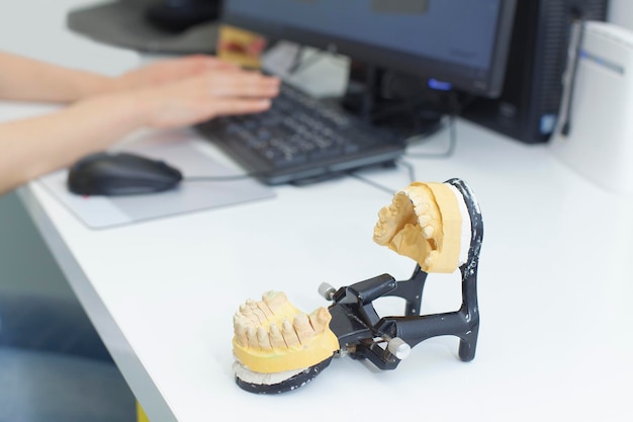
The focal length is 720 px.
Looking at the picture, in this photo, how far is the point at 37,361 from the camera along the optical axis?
31.6 inches

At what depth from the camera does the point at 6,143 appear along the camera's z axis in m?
0.81

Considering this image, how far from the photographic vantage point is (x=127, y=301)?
0.59 meters

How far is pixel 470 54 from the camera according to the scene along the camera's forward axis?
0.85 m

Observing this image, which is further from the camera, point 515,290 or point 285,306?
point 515,290

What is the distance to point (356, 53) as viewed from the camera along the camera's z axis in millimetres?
1008

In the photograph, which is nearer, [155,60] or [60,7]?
[155,60]

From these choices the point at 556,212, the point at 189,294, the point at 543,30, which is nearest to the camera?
the point at 189,294

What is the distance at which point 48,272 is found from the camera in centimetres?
132

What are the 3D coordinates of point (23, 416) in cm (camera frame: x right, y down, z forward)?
(-29, 21, 72)

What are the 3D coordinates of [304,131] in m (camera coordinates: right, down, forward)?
(-0.01, -0.10, 0.93)

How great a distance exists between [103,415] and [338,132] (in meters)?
0.43

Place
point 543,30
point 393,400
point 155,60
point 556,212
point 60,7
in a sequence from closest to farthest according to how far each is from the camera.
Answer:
1. point 393,400
2. point 556,212
3. point 543,30
4. point 155,60
5. point 60,7

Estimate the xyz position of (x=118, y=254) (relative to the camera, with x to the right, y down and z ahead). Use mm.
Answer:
(-183, 40, 667)

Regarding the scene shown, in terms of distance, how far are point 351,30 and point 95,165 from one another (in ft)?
1.39

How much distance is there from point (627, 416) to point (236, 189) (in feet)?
1.58

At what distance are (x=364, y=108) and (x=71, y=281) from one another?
53 centimetres

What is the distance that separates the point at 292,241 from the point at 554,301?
246 mm

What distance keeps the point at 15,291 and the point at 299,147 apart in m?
0.50

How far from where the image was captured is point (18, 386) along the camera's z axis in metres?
0.76

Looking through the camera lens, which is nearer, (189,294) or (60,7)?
(189,294)

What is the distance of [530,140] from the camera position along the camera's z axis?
98cm

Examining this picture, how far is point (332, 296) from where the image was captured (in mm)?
546
